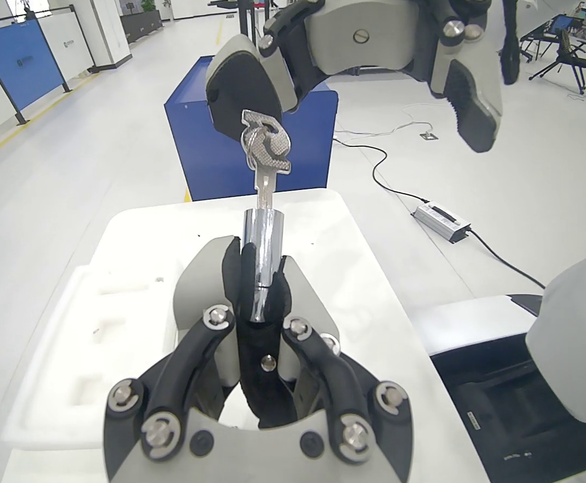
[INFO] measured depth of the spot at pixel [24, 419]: 10 in.
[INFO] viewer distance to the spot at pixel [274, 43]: 6 in.
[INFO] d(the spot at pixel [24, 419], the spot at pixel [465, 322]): 37 in.
